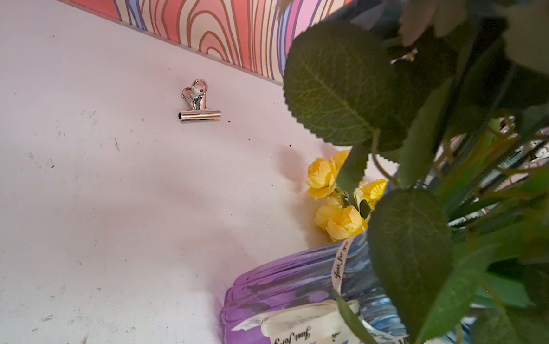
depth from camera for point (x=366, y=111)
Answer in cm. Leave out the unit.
11.6
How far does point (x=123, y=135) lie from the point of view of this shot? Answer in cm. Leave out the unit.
35.9
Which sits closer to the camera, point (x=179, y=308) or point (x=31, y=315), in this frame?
point (x=31, y=315)
